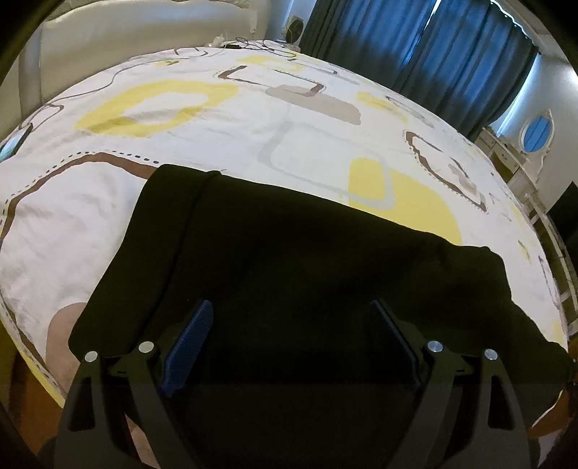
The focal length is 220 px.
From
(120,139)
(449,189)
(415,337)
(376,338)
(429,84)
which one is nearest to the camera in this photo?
(415,337)

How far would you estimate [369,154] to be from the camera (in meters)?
0.290

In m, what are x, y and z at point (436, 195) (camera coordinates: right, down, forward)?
(0.226, -0.070, 0.285)

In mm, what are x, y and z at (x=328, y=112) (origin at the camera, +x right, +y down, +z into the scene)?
(70, -239, 357)

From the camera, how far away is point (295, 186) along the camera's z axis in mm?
202

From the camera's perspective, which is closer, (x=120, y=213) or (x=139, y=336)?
(x=139, y=336)

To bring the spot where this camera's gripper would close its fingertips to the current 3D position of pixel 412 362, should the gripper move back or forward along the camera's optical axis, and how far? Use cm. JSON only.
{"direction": "back", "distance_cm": 6.9}

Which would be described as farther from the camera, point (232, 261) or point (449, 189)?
point (449, 189)

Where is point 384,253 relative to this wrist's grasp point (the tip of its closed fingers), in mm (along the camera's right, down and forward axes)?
(63, -27, 8)

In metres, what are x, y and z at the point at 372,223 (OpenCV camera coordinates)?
(0.055, -0.012, 0.142)

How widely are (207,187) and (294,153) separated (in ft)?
0.454

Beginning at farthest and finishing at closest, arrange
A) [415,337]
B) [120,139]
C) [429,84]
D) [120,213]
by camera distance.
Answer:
[429,84], [120,139], [120,213], [415,337]

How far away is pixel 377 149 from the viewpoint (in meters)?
0.312

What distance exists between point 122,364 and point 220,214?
94 millimetres

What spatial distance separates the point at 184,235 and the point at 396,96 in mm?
1322

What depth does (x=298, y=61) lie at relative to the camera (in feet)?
2.557

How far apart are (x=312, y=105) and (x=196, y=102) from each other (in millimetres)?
210

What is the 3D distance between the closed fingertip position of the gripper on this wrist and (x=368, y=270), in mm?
52

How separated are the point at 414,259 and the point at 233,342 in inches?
5.17

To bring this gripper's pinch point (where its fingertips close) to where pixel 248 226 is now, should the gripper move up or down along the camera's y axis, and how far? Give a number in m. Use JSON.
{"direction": "up", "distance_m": 0.043}

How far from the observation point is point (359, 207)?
207 mm

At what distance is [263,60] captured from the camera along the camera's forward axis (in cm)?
59.2

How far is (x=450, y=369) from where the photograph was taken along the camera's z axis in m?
0.049

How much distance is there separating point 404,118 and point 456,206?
430mm

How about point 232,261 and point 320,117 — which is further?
point 320,117

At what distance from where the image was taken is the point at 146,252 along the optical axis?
10.9cm

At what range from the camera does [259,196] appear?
13.2cm
